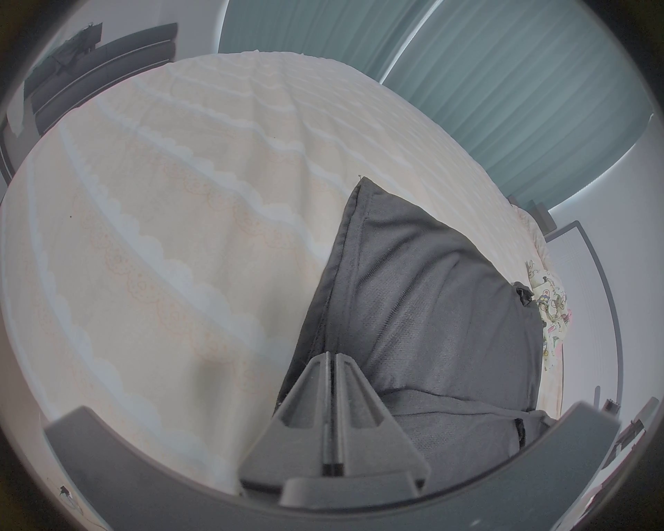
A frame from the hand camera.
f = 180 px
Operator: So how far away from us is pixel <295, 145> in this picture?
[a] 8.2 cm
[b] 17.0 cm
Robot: b
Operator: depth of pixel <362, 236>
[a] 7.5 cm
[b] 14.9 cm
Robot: b
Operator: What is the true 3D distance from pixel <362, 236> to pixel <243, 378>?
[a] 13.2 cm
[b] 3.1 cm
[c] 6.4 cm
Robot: a
